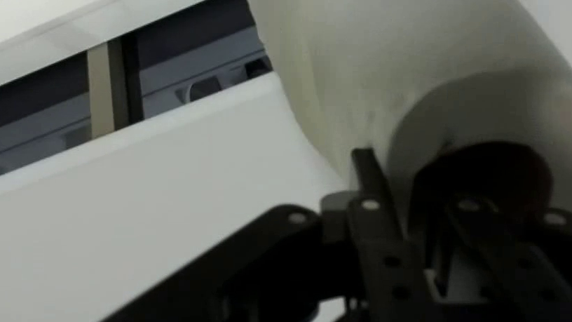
1. Does the spot at pixel x=145, y=247 lie farther from the camera than the spot at pixel x=128, y=123?
no
2. How far is the spot at pixel x=50, y=109 from me, looking through this camera (cm)?
Roughly 110.5 centimetres from the viewpoint.
3. So how far away from us is the spot at pixel x=155, y=94 in this picture (cm)?
Depth: 105.4 centimetres.
4. At what distance from the camera does the spot at pixel x=509, y=241 appear (cm)?
I'd estimate 10.7 centimetres.
5. In terms of distance to the camera, which is greater: the spot at pixel x=40, y=67 or the spot at pixel x=368, y=201?
The spot at pixel x=40, y=67 is farther.
6. Kindly provide the distance between the spot at pixel x=40, y=67 and the spot at pixel x=145, y=247. Use cm.
About 45.6 centimetres apart.
